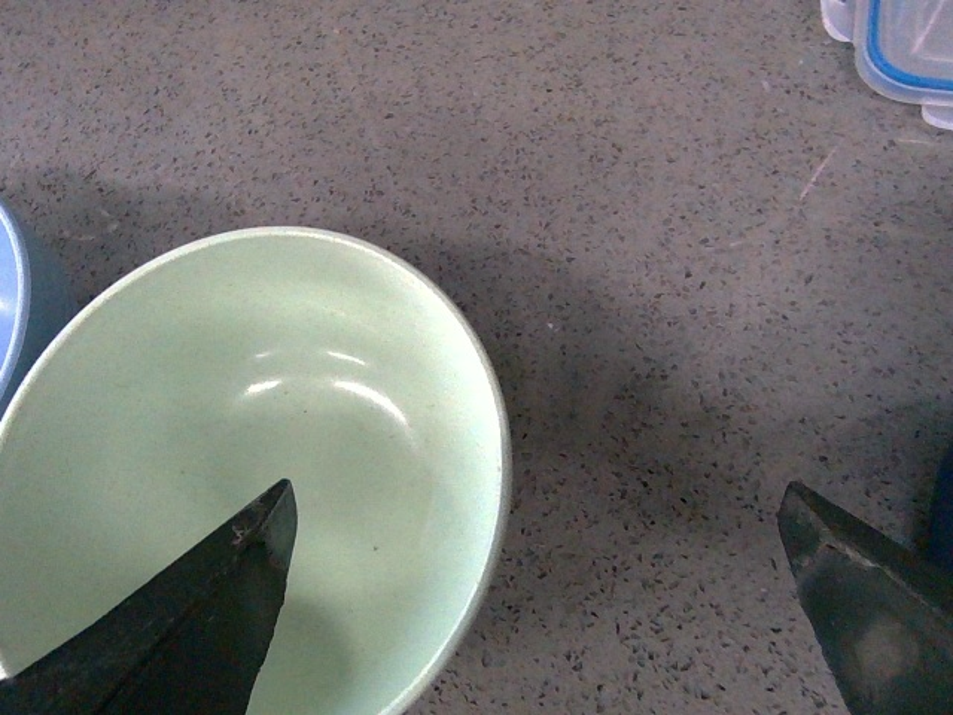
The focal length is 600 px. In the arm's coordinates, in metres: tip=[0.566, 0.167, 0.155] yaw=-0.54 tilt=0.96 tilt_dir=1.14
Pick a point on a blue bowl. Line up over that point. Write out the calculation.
Blue bowl: at (37, 306)
Where the gripper would land: (542, 560)
Error right in the image ≈ -0.142 m
Error up in the image ≈ 0.063 m
Image right, in the arm's axes = (cos(yaw), sin(yaw)) = (cos(-0.54), sin(-0.54)) = (0.858, -0.514)
Image up, in the arm's axes = (-sin(yaw), cos(yaw)) = (0.514, 0.858)
Move = error right * image right + error up * image up = -0.142 * (0.858, -0.514) + 0.063 * (0.514, 0.858) = (-0.089, 0.127) m
Target = tip + move = (0.566, 0.167) + (-0.089, 0.127) = (0.477, 0.294) m
Length of the move = sqrt((-0.089)^2 + 0.127^2) = 0.155 m
Already lined up (within 0.02 m)? 0.155 >= 0.02, so no
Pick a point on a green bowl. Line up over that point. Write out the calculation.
Green bowl: at (259, 356)
Where the gripper would land: (542, 560)
Error right in the image ≈ -0.091 m
Error up in the image ≈ 0.062 m
Image right, in the arm's axes = (cos(yaw), sin(yaw)) = (cos(-0.54), sin(-0.54)) = (0.858, -0.514)
Image up, in the arm's axes = (-sin(yaw), cos(yaw)) = (0.514, 0.858)
Move = error right * image right + error up * image up = -0.091 * (0.858, -0.514) + 0.062 * (0.514, 0.858) = (-0.046, 0.100) m
Target = tip + move = (0.566, 0.167) + (-0.046, 0.100) = (0.520, 0.267) m
Length of the move = sqrt((-0.046)^2 + 0.100^2) = 0.110 m
Already lined up (within 0.02 m)? 0.110 >= 0.02, so no
